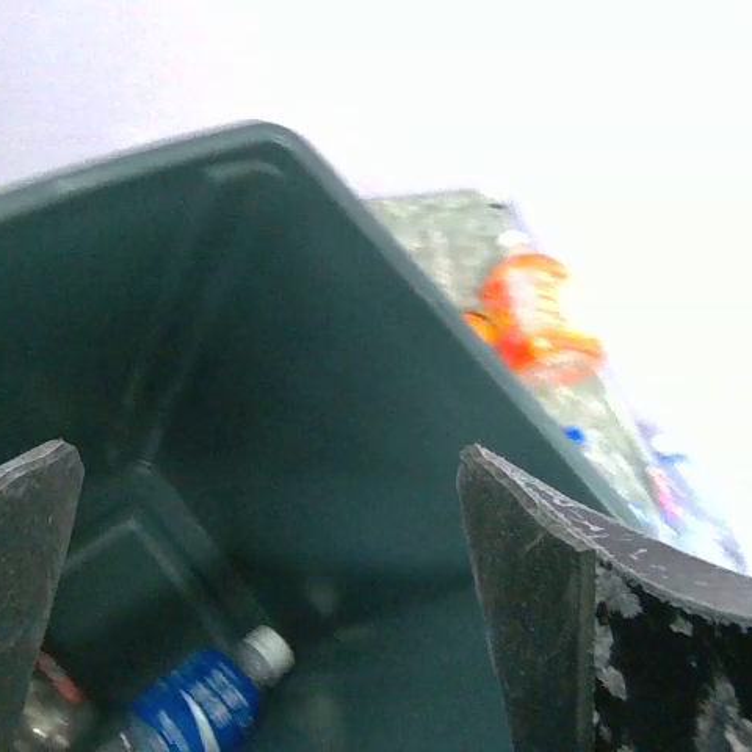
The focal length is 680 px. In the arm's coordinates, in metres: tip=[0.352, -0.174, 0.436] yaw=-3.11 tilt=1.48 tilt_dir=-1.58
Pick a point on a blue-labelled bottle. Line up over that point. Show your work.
Blue-labelled bottle: pixel (191, 716)
Where the gripper would land: (75, 702)
Offset right in the picture: about 0.068 m
Offset up in the picture: about -0.012 m
Picture right, in the arm's axes = (cos(yaw), sin(yaw)) = (cos(-3.11), sin(-3.11)) = (-1.000, -0.032)
Picture up, in the arm's axes = (-sin(yaw), cos(yaw)) = (0.032, -1.000)
Move = offset right * picture right + offset up * picture up = 0.068 * (-1.000, -0.032) + (-0.012) * (0.032, -1.000) = (-0.068, 0.010) m
New position = tip + move = (0.352, -0.174) + (-0.068, 0.010) = (0.284, -0.164) m
Length of the move = sqrt((-0.068)^2 + 0.010^2) = 0.069 m
Lined up before moving (within 0.02 m)? 0.069 >= 0.02, so no
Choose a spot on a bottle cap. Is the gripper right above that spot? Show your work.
Bottle cap: pixel (260, 641)
Where the gripper would land: (75, 702)
Offset right in the picture: about 0.129 m
Offset up in the picture: about 0.050 m
Picture right, in the arm's axes = (cos(yaw), sin(yaw)) = (cos(-3.11), sin(-3.11)) = (-1.000, -0.032)
Picture up, in the arm's axes = (-sin(yaw), cos(yaw)) = (0.032, -1.000)
Move = offset right * picture right + offset up * picture up = 0.129 * (-1.000, -0.032) + 0.050 * (0.032, -1.000) = (-0.127, -0.054) m
New position = tip + move = (0.352, -0.174) + (-0.127, -0.054) = (0.225, -0.228) m
Length of the move = sqrt((-0.127)^2 + (-0.054)^2) = 0.138 m
Lined up (within 0.02 m)? 0.138 >= 0.02, so no
